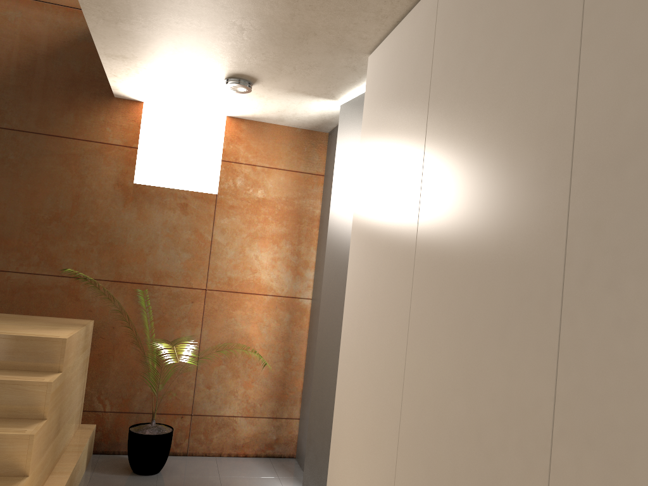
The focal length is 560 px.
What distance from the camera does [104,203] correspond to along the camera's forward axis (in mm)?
3997

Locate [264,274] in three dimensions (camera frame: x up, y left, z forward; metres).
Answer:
(-0.24, 0.45, 4.27)

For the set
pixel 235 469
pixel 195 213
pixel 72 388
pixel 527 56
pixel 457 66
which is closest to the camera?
pixel 527 56

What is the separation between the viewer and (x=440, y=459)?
165 centimetres

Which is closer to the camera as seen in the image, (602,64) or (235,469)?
(602,64)

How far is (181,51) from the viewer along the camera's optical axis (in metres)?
3.05

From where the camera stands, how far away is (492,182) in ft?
5.07

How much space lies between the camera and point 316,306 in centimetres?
416

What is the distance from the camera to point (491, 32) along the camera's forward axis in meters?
1.64

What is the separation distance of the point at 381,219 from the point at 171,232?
2.21 metres

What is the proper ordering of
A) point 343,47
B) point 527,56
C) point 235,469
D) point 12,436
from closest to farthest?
point 527,56
point 12,436
point 343,47
point 235,469

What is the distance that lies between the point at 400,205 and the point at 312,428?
1815mm

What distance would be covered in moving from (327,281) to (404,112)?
1.47 metres

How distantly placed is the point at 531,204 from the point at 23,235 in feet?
11.8

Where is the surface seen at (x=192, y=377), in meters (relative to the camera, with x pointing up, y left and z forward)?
(-0.98, 0.96, 4.10)

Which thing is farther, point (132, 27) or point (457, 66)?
point (132, 27)

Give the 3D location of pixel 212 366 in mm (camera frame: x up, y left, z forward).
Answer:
(-913, 820, 4142)

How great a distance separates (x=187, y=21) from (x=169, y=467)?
2.86 m

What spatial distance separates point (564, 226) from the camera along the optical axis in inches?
48.5

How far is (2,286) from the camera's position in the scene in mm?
3810

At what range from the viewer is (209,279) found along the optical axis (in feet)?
13.6

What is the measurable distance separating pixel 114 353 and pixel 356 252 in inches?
87.8

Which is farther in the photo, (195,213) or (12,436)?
(195,213)
